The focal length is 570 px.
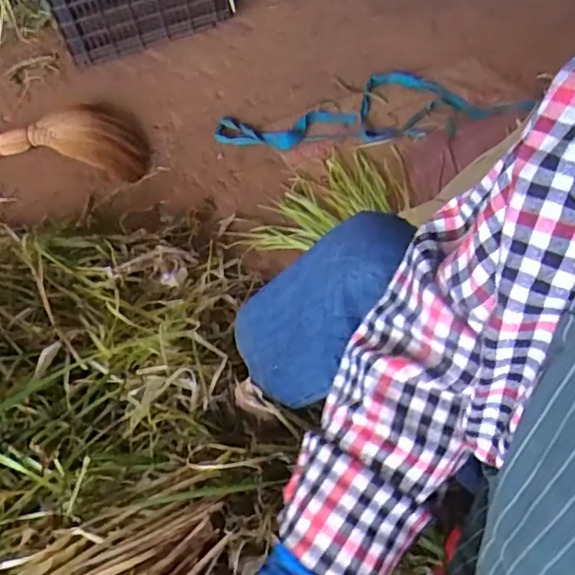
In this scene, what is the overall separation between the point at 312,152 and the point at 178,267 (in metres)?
0.431

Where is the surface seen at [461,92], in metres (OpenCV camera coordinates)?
(0.398, -0.446, 1.294)

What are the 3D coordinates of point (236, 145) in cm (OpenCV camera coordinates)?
(-11.7, -32.4, 129.4)

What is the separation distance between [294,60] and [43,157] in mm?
662

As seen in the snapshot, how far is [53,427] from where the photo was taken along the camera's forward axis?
75.9cm

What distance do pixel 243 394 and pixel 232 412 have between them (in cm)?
3.0

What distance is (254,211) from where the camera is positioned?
3.740ft

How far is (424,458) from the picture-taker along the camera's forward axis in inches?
14.71

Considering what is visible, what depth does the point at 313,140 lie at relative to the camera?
126.0 centimetres

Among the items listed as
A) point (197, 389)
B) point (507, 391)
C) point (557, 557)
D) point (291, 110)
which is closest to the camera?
point (557, 557)

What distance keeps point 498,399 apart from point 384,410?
7.1cm

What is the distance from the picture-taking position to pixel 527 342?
1.017ft

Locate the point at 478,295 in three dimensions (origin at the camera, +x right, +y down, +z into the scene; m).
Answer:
(0.109, 0.005, 0.323)

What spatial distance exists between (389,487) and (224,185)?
960 mm

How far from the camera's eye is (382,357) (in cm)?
38.3

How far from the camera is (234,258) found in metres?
1.080

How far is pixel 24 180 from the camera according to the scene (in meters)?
1.274

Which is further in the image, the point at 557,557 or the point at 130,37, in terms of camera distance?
the point at 130,37

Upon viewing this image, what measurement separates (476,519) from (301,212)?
0.750 m

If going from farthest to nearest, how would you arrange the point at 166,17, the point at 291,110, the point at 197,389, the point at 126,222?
the point at 166,17, the point at 291,110, the point at 126,222, the point at 197,389

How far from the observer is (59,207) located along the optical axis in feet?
4.147

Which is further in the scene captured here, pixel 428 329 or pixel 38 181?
pixel 38 181

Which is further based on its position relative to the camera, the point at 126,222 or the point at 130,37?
the point at 130,37
